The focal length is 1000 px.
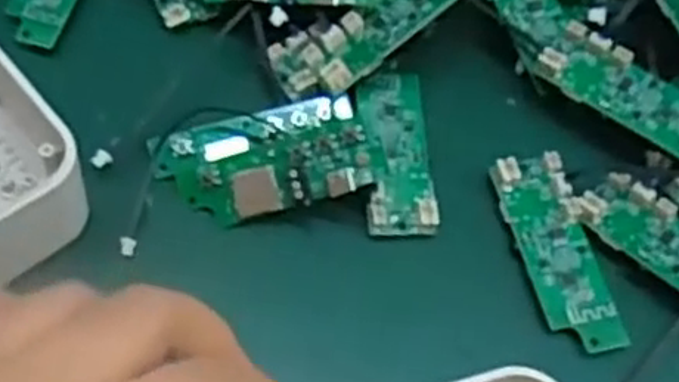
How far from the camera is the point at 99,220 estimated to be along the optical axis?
0.326m

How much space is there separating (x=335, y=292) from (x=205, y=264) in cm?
4.4

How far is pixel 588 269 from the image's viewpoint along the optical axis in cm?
33.2

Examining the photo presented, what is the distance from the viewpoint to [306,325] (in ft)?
1.051

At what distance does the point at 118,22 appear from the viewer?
36.9cm

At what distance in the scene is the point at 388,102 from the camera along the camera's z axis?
1.153 feet

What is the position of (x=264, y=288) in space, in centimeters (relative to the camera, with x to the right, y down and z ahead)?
(-2.4, 3.2, 32.6)

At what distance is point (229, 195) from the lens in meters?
0.332

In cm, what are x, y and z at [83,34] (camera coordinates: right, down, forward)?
(-9.4, -5.7, 36.4)

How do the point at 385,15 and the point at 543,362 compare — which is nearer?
the point at 543,362

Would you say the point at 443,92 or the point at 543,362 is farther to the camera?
the point at 443,92

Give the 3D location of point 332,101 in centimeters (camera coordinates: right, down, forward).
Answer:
(-0.2, -3.1, 34.3)

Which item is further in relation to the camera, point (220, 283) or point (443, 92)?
point (443, 92)

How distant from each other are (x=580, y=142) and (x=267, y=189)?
0.114m

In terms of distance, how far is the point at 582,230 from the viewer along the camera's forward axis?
13.31 inches

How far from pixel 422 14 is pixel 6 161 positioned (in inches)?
5.90

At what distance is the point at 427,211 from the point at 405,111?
0.040m

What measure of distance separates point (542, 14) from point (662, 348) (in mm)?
127

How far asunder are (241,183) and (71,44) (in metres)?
0.089

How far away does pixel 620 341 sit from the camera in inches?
12.68

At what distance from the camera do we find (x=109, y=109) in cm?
35.1
